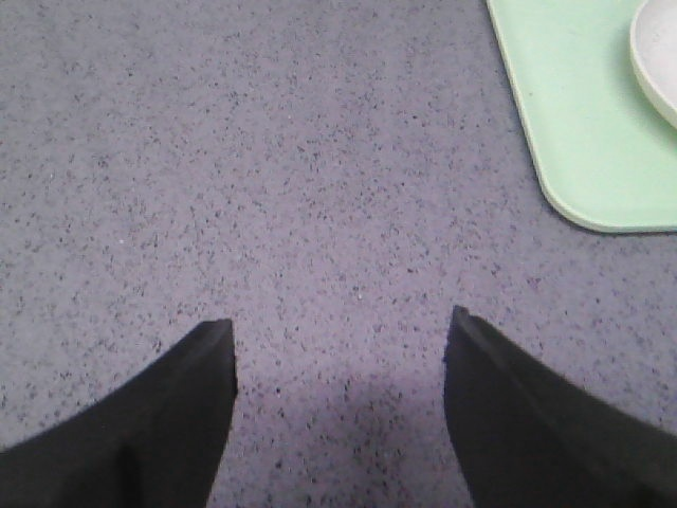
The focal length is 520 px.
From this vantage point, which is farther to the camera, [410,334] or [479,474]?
[410,334]

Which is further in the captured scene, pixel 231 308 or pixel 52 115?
pixel 52 115

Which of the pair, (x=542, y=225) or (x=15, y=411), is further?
(x=542, y=225)

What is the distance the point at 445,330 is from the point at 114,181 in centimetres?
21.3

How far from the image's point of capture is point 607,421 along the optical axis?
0.074 meters

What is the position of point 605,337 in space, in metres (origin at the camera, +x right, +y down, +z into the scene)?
(0.132, 0.053, 0.259)

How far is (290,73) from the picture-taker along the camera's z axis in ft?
1.210

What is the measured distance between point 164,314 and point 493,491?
0.693ft

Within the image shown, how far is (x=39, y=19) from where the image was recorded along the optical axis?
0.407 metres

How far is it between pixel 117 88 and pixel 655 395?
1.206ft

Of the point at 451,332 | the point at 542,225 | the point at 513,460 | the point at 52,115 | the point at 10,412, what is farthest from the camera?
the point at 52,115

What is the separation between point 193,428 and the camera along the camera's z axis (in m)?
0.091

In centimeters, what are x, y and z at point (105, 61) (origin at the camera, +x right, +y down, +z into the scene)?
(-16.9, -12.2, 37.8)

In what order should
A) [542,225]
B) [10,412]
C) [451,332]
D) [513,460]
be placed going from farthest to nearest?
[542,225], [10,412], [451,332], [513,460]

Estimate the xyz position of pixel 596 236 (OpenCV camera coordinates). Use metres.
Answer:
(0.143, 0.003, 0.291)

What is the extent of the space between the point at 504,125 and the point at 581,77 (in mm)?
73

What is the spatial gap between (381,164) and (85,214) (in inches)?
6.99

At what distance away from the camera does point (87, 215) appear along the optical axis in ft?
0.995

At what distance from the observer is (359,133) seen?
336mm

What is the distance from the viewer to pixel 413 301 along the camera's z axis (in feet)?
0.888

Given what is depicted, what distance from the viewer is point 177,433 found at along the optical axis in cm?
8.5

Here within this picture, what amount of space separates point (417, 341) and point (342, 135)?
0.144 meters

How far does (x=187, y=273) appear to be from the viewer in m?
0.281
